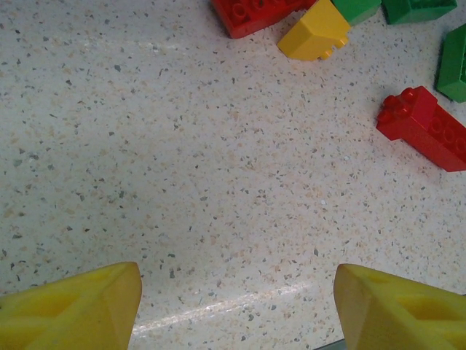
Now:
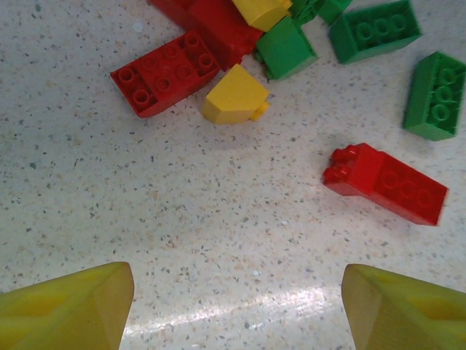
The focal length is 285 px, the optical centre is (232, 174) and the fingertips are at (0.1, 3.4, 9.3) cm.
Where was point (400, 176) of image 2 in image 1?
[443, 124]
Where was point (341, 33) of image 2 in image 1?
out of view
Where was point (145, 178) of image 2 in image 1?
[226, 98]
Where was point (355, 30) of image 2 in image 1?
out of view
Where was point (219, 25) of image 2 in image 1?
out of view
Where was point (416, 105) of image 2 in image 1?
[450, 67]
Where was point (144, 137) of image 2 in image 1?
[226, 58]
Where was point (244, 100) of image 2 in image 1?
[334, 29]
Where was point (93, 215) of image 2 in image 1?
[177, 127]
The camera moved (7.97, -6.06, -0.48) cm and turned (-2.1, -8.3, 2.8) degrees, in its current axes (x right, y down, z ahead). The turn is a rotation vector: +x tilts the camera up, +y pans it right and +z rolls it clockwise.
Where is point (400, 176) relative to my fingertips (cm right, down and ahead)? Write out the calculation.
Match in image 1: (443, 124)
Lens distortion: small
With the camera's turn undone = (443, 124) rotated by (2.1, 8.3, -2.8) degrees = (514, 93)
Parallax in x = 514 - 400 = 114 px
Pixels from centre = 514 - 232 = 282 px
Depth = (focal length * move right - pixels from centre * move ahead) / parallax = (285 * 7.97 - 282 * (-0.48)) / 114 = (2271.45 - (-135.36)) / 114 = 2406.81 / 114 = 21.1 cm
Right of the camera ~ 12.6 cm
Down from the camera ~ 0.2 cm
From the fingertips = (right, down, depth) - fingertips = (12.6, 0.2, 21.1) - (0.1, 3.4, 9.3) = (12.5, -3.2, 11.8) cm
Between the fingers? no
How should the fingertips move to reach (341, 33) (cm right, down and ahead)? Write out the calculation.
Match in image 1: out of view, so can't triangulate
Estimated depth ~ 21.5 cm
Right of the camera ~ 8.3 cm
Down from the camera ~ -10.8 cm
From the fingertips = (right, down, depth) - fingertips = (8.3, -10.8, 21.5) - (0.1, 3.4, 9.3) = (8.2, -14.2, 12.2) cm
Between the fingers? no
